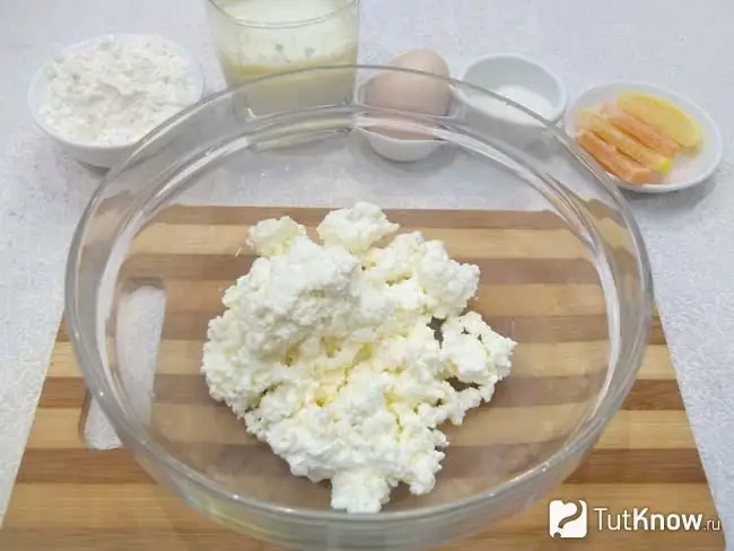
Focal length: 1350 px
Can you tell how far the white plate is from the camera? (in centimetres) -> Roughly 82.5 cm.
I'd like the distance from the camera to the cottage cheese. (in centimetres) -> Roughly 66.7 cm.
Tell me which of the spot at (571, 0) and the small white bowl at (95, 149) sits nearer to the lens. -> The small white bowl at (95, 149).
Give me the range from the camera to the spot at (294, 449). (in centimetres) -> Roughly 63.9 cm.
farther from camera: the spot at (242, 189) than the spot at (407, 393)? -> Yes.
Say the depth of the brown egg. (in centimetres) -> Roughly 76.6 cm.
